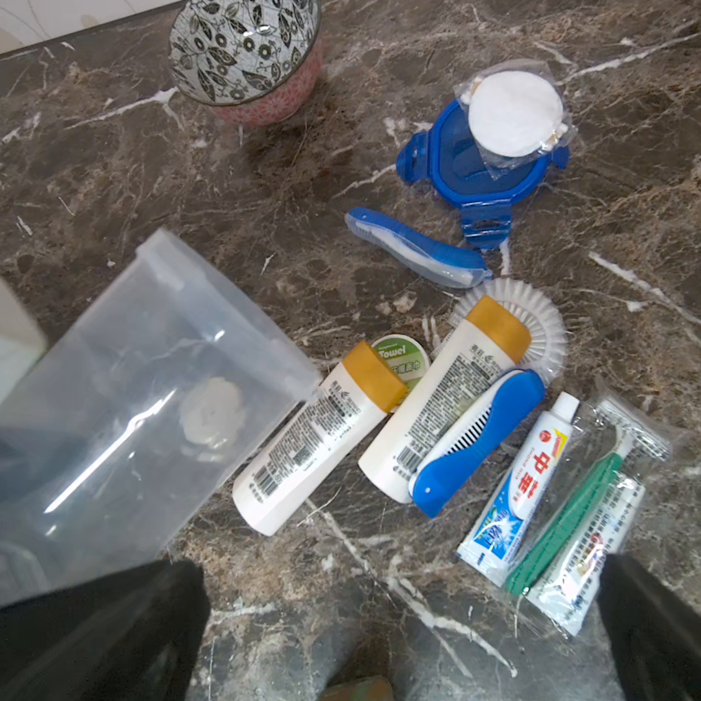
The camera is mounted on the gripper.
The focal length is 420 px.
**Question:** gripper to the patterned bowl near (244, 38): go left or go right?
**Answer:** Left, as far as I can tell.

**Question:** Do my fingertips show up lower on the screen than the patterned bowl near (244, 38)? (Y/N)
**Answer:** Y.

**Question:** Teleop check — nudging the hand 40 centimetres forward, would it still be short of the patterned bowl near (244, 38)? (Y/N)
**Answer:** N

